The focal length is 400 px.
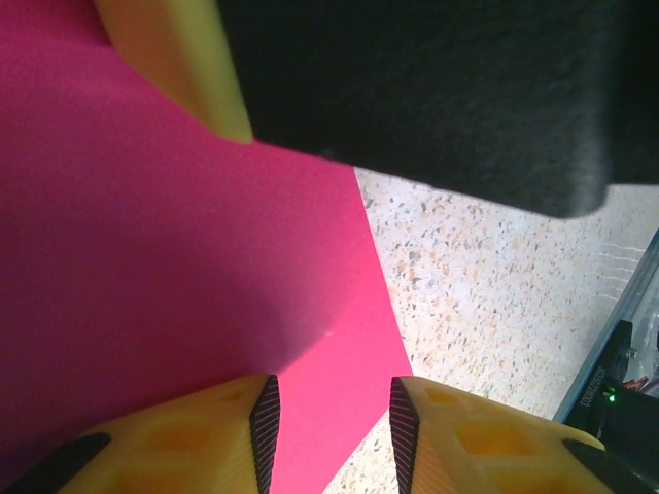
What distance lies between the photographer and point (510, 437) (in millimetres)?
65

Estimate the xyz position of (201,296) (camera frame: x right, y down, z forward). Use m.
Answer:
(-0.026, 0.010, 0.080)

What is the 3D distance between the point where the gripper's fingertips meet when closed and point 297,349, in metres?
0.01

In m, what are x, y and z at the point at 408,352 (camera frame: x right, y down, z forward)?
(0.027, 0.036, 0.137)

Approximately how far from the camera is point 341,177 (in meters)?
0.10

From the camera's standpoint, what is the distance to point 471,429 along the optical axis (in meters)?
0.07

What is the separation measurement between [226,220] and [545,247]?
187 millimetres

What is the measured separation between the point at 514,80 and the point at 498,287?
0.532ft

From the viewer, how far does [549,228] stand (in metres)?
0.21

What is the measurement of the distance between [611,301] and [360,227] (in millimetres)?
340

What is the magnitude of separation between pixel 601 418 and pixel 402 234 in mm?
309

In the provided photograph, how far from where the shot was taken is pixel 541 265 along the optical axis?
211 millimetres

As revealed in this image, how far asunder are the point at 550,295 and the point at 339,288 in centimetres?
17.7

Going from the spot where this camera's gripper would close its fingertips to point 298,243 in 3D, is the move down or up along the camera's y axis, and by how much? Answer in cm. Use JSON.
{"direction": "up", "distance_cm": 3.5}

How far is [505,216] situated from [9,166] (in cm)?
16.6

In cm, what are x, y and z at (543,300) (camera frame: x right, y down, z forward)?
(12.0, 3.0, 22.4)

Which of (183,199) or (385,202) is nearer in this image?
(183,199)

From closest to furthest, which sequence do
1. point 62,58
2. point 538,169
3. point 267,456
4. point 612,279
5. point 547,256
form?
point 538,169
point 62,58
point 267,456
point 547,256
point 612,279

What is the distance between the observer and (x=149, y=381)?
75mm

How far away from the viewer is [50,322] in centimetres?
6.3

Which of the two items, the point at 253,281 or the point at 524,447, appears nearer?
the point at 524,447

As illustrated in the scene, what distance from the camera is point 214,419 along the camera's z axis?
0.07 metres

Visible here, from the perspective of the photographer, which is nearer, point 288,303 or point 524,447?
point 524,447

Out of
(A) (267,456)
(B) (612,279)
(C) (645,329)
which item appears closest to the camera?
(A) (267,456)

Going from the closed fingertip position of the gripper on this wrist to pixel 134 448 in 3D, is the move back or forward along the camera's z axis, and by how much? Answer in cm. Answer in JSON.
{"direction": "back", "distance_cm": 3.4}

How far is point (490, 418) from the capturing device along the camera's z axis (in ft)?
0.22

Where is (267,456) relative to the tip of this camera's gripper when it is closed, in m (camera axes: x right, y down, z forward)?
(-0.014, 0.010, -0.009)
